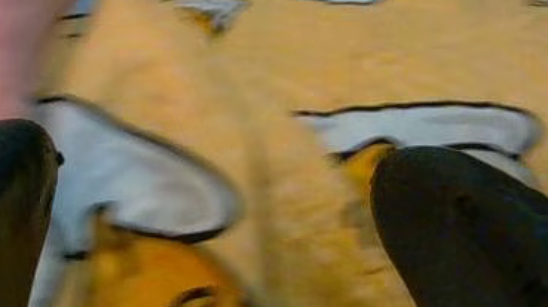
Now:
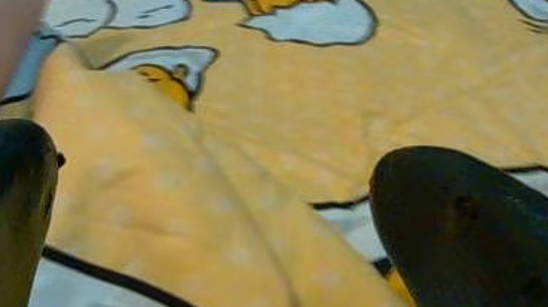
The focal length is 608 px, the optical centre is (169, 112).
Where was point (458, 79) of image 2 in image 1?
[446, 36]
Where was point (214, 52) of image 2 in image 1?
[244, 2]
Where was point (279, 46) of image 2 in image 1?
[301, 2]
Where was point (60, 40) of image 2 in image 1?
out of view
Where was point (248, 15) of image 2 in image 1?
out of view
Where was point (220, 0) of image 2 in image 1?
out of view
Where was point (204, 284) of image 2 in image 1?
[195, 137]
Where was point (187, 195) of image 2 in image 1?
[193, 80]
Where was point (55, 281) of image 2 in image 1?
[91, 129]
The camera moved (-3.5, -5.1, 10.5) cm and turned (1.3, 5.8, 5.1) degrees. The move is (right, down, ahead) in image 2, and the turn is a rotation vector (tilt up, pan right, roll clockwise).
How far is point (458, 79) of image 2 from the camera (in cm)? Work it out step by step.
Match in image 1: (446, 36)
Lens distortion: small
Corrected for the turn = (446, 36) rotated by (-1.3, -5.8, -5.1) degrees = (367, 32)
Parallax in x = 367 − 458 = -91 px
Pixels from centre = 367 − 169 = 198 px
Depth = (focal length × move right − pixels from centre × move ahead) ÷ parallax = (608 × (-3.5) − 198 × 10.5) ÷ (-91) = (-2128 − 2079) ÷ (-91) = -4207 ÷ (-91) = 46.2 cm
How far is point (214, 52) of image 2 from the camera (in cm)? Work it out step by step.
Match in image 1: (244, 2)
Lens distortion: small
Corrected for the turn = (244, 2) rotated by (-1.3, -5.8, -5.1) degrees = (173, 13)
Parallax in x = 173 − 214 = -41 px
Pixels from centre = 173 − 169 = 4 px
Depth = (focal length × move right − pixels from centre × move ahead) ÷ parallax = (608 × (-3.5) − 4 × 10.5) ÷ (-41) = (-2128 − 42) ÷ (-41) = -2170 ÷ (-41) = 52.9 cm
